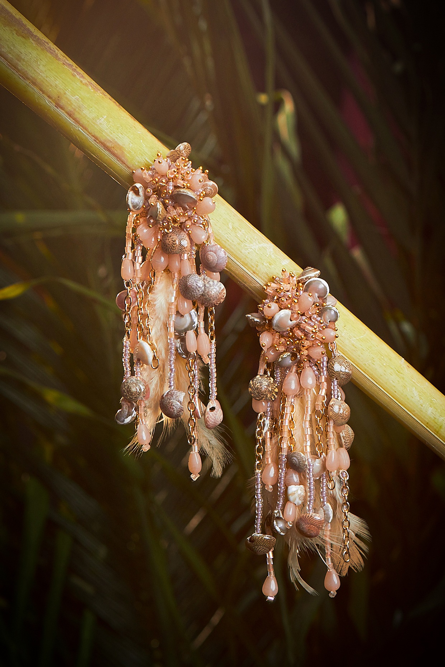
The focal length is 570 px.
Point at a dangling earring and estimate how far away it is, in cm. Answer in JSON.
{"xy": [171, 305], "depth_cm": 15.7}
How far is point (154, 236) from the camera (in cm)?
15.3
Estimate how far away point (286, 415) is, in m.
0.17
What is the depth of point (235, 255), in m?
0.15
